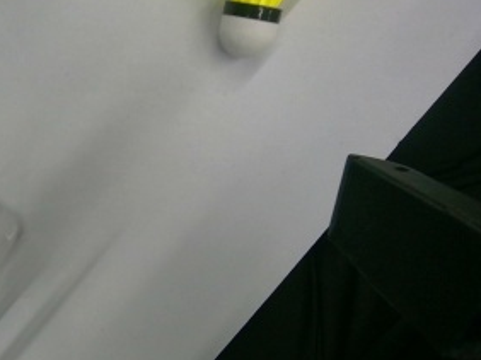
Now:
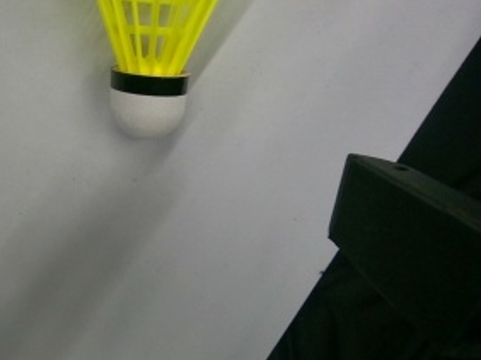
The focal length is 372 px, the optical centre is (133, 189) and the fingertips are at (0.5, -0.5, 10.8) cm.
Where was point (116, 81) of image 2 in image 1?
[228, 9]
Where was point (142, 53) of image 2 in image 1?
out of view
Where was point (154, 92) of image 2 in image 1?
[258, 17]
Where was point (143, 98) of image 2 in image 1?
[250, 21]
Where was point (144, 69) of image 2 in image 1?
out of view
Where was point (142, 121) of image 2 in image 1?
[245, 39]
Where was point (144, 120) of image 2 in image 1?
[247, 38]
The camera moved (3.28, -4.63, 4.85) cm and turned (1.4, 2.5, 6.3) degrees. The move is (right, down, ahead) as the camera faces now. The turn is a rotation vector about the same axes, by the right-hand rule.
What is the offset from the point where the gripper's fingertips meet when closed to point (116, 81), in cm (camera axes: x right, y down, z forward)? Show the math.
Same point in image 1: (228, 9)
Lens distortion: small
With the camera's turn undone = (228, 9) rotated by (-1.4, -2.5, -6.3) degrees = (191, 13)
Shift in x = 191 - 116 = 75 px
Pixels from centre = 191 - 133 = 58 px
Depth = (focal length * move right - pixels from centre * move ahead) / shift = (372 * 3.28 - 58 * 4.85) / 75 = (1220.16 - 281.3) / 75 = 938.86 / 75 = 12.5 cm
Right of the camera = (x - centre x) * depth / focal length = (116 - 133) * 12.5 / 372 = -0.6 cm
Down from the camera = (y - centre y) * depth / focal length = (81 - 189) * 12.5 / 372 = -3.6 cm
From the fingertips = (right, down, depth) - fingertips = (-0.6, -3.6, 12.5) - (0.5, -0.5, 10.8) = (-1.1, -3.1, 1.7) cm
Would the fingertips close on that exact spot? no
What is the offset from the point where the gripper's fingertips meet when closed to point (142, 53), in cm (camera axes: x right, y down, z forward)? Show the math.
Same point in image 1: out of view, so can't triangulate
Depth ~ 11.9 cm
Right of the camera = (x - centre x) * depth / focal length = (142 - 133) * 11.9 / 372 = 0.3 cm
Down from the camera = (y - centre y) * depth / focal length = (53 - 189) * 11.9 / 372 = -4.4 cm
From the fingertips = (right, down, depth) - fingertips = (0.3, -4.4, 11.9) - (0.5, -0.5, 10.8) = (-0.2, -3.9, 1.1) cm
Would the fingertips close on that exact spot? no
